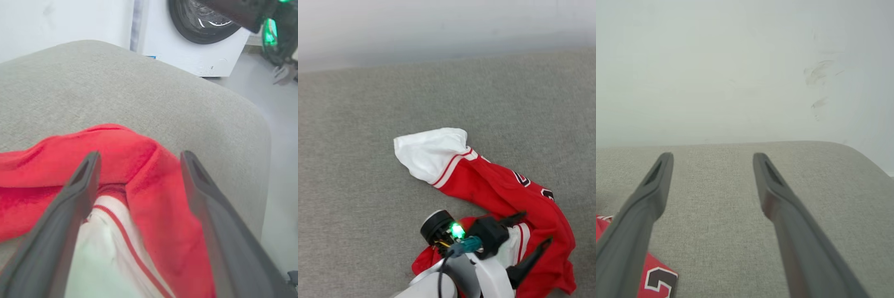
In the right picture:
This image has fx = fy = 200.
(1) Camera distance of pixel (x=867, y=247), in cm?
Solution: It's 26.3 cm away.
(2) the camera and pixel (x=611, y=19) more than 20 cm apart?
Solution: yep
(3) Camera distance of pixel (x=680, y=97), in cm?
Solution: Roughly 58.0 cm from the viewpoint.
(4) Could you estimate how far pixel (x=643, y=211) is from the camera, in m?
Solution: Roughly 0.069 m from the viewpoint.
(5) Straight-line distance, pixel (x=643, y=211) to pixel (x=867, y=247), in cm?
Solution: approx 28.2 cm
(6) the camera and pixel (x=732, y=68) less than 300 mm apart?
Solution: nope
